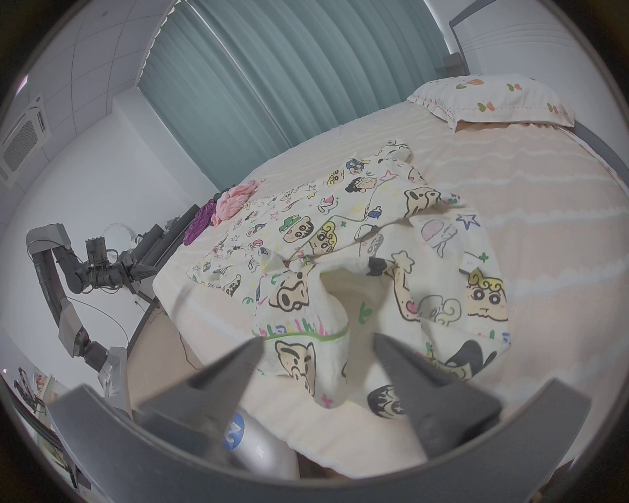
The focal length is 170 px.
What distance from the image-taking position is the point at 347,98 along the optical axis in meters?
1.090

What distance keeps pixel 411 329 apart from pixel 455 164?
0.272 metres

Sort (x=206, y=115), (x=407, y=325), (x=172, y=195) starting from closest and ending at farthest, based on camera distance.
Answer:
1. (x=407, y=325)
2. (x=206, y=115)
3. (x=172, y=195)

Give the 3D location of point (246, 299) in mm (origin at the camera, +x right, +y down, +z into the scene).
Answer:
(-91, 64, 213)

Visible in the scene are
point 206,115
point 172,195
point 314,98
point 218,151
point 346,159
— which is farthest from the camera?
point 172,195

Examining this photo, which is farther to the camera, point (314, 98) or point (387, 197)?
point (314, 98)

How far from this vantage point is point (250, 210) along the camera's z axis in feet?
1.759

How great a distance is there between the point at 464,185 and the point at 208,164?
9.505 ft

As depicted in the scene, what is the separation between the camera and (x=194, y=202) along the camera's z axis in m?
2.301

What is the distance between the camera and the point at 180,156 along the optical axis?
197.6cm

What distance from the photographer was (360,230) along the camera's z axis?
0.201 metres

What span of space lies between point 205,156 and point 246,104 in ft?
3.601

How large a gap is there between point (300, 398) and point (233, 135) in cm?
234.1

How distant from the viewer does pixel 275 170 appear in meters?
0.883

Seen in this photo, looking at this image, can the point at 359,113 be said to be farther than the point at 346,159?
Yes

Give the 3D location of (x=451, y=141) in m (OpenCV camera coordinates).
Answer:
(0.275, -0.221, 0.242)

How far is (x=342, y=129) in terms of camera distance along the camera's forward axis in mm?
859

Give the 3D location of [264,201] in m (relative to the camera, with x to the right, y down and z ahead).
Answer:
(-0.159, -0.159, 0.513)

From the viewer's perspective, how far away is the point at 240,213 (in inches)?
24.05

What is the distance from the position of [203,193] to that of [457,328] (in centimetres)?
313.1

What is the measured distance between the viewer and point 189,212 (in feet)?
7.133

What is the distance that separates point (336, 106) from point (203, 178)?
7.601ft

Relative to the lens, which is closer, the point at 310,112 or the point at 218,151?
the point at 310,112
